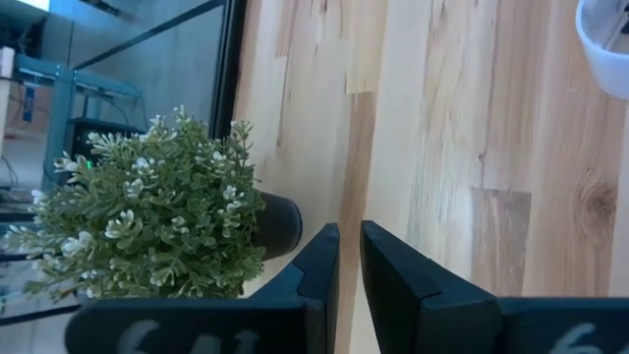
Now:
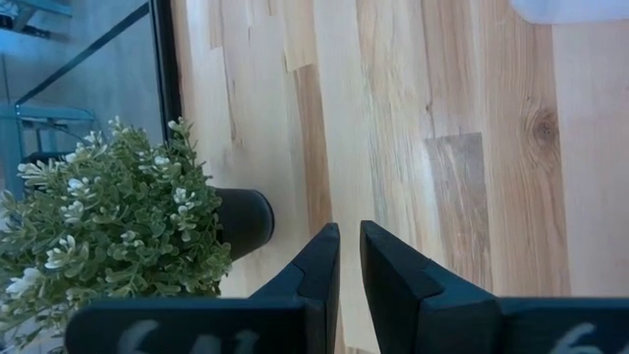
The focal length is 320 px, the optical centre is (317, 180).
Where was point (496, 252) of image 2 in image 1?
hidden
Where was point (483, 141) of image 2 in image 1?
[531, 202]
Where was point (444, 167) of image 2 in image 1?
[486, 219]
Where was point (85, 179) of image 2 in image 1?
[151, 160]
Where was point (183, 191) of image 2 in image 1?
[234, 189]
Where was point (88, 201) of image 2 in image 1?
[149, 181]
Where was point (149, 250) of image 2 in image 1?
[194, 239]
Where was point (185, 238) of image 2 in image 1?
[225, 234]
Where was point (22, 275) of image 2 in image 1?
[77, 237]
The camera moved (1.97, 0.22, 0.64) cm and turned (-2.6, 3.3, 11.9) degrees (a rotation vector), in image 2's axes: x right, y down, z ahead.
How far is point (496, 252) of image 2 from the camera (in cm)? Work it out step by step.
Same point in image 1: hidden, so can't triangulate
Depth by eye ≈ 22.4 cm
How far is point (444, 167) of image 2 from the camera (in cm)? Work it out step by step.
Same point in image 1: (486, 219)
Lens distortion: small
Without the rotation = (486, 219) rotated by (2.6, -3.3, -11.9) degrees = (466, 171)
Parallax in x = 466 - 444 = 22 px
Pixels from centre = 466 - 317 = 149 px
Depth = (focal length · move right - pixels from centre · move ahead) / parallax = (320 · 1.97 - 149 · 0.64) / 22 = (630.4 - 95.36) / 22 = 535.04 / 22 = 24.3 cm
